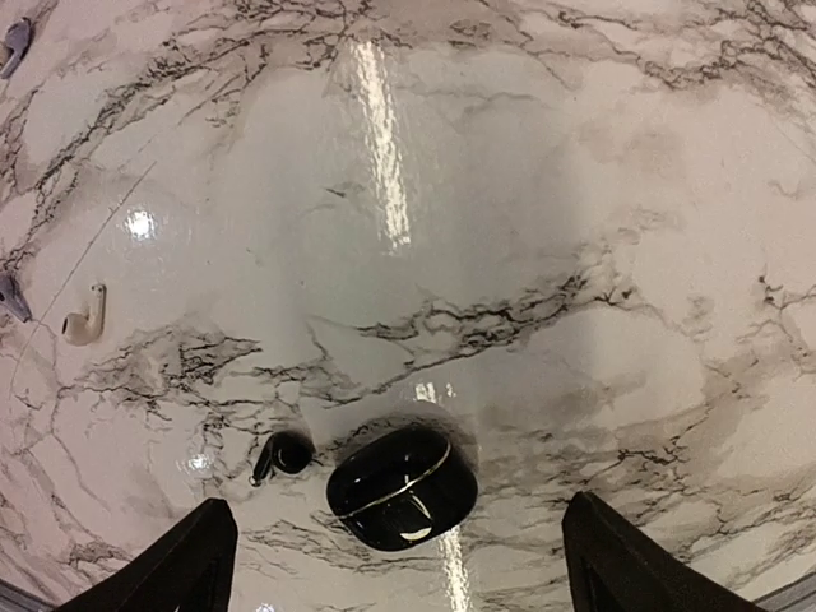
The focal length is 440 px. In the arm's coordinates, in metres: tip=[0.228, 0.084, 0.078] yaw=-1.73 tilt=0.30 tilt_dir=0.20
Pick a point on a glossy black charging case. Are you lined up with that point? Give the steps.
Glossy black charging case: pixel (406, 487)
Where the gripper would land: (419, 410)
Gap right in the picture ≈ -0.004 m
Gap up in the picture ≈ -0.021 m
Picture right, in the arm's axes = (cos(yaw), sin(yaw)) = (cos(-1.73), sin(-1.73)) = (-0.159, -0.987)
Picture up, in the arm's axes = (-sin(yaw), cos(yaw)) = (0.987, -0.159)
Move = gap right · picture right + gap up · picture up = -0.004 · (-0.159, -0.987) + (-0.021) · (0.987, -0.159) = (-0.020, 0.007) m
New position = tip + move = (0.228, 0.084) + (-0.020, 0.007) = (0.208, 0.091) m
Length of the move = √((-0.020)² + 0.007²) = 0.021 m
Lined up (within 0.02 m)? 0.021 ≥ 0.02, so no
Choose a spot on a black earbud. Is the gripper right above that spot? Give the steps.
Black earbud: pixel (287, 451)
Where the gripper would land: (419, 410)
Gap right in the picture ≈ -0.051 m
Gap up in the picture ≈ -0.017 m
Picture right, in the arm's axes = (cos(yaw), sin(yaw)) = (cos(-1.73), sin(-1.73)) = (-0.159, -0.987)
Picture up, in the arm's axes = (-sin(yaw), cos(yaw)) = (0.987, -0.159)
Move = gap right · picture right + gap up · picture up = -0.051 · (-0.159, -0.987) + (-0.017) · (0.987, -0.159) = (-0.009, 0.053) m
New position = tip + move = (0.228, 0.084) + (-0.009, 0.053) = (0.219, 0.137) m
Length of the move = √((-0.009)² + 0.053²) = 0.054 m
Lined up (within 0.02 m)? 0.054 ≥ 0.02, so no
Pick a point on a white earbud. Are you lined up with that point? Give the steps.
White earbud: pixel (80, 328)
Where the gripper would land: (419, 410)
Gap right in the picture ≈ -0.150 m
Gap up in the picture ≈ 0.031 m
Picture right, in the arm's axes = (cos(yaw), sin(yaw)) = (cos(-1.73), sin(-1.73)) = (-0.159, -0.987)
Picture up, in the arm's axes = (-sin(yaw), cos(yaw)) = (0.987, -0.159)
Move = gap right · picture right + gap up · picture up = -0.150 · (-0.159, -0.987) + 0.031 · (0.987, -0.159) = (0.054, 0.143) m
New position = tip + move = (0.228, 0.084) + (0.054, 0.143) = (0.282, 0.227) m
Length of the move = √(0.054² + 0.143²) = 0.153 m
Lined up (within 0.02 m)? 0.153 ≥ 0.02, so no
